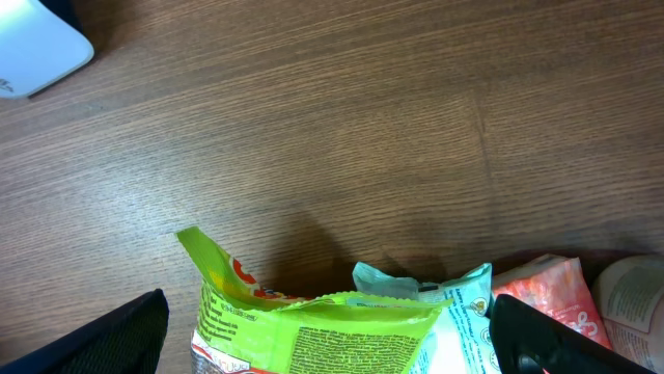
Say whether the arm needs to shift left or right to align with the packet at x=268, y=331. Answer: left
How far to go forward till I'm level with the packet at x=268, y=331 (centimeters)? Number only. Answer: 4.4
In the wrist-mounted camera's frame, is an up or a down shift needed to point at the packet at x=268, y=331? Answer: down
